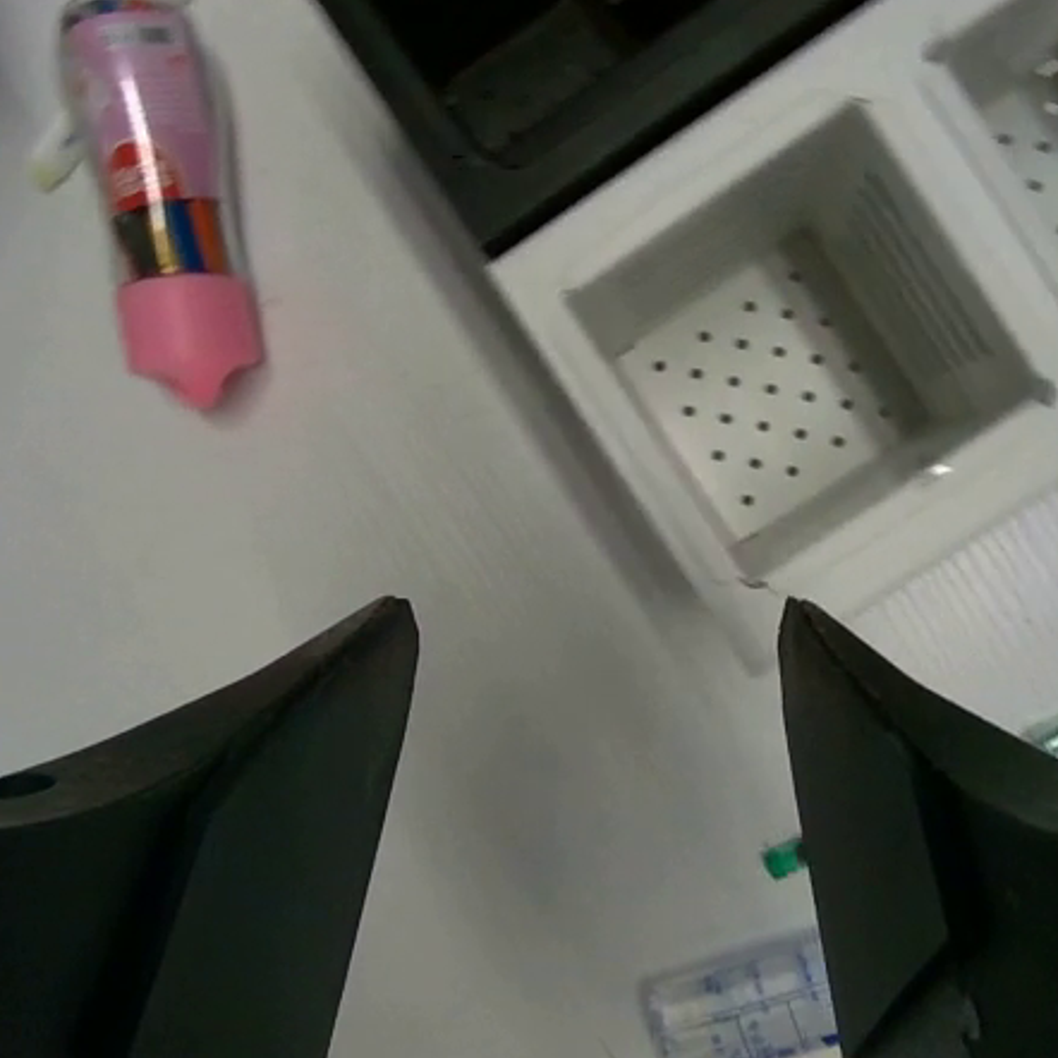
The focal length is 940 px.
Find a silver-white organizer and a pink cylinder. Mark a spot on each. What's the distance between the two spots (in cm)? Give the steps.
Silver-white organizer: pixel (827, 386), depth ≈ 30.1 cm
Pink cylinder: pixel (168, 195), depth ≈ 30.5 cm
Gap in the image plane ≈ 22.4 cm
Depth gap = 30.5 - 30.1 = 0.4 cm
Straight-line distance = √(gap in the image plane² + depth gap²) = √(22.4² + 0.4²) = 22.4 cm
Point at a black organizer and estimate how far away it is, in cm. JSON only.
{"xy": [590, 1], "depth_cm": 31.0}
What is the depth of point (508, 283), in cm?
20.4
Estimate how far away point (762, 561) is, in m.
0.212
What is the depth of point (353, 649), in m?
0.119
